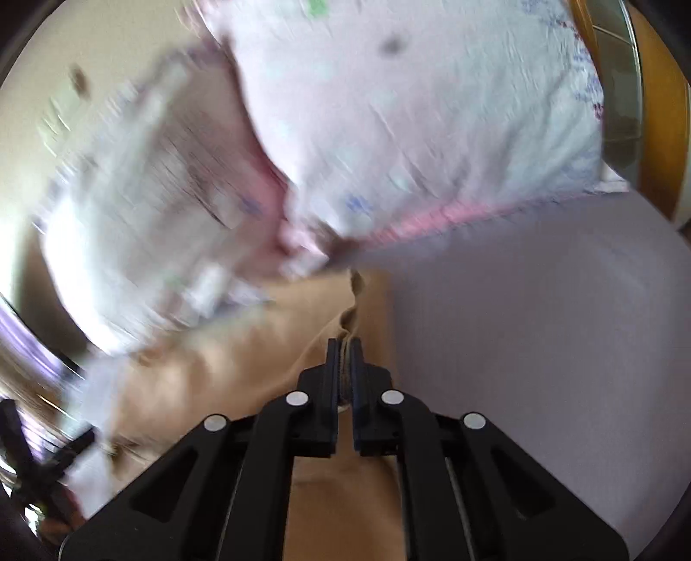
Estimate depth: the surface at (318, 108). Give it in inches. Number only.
8.0

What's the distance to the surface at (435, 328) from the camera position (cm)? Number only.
21.3

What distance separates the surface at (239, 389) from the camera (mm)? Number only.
231

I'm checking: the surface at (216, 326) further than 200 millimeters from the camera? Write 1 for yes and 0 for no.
1

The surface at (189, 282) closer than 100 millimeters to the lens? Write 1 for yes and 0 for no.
0

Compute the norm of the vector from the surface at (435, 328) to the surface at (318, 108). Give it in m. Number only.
0.222

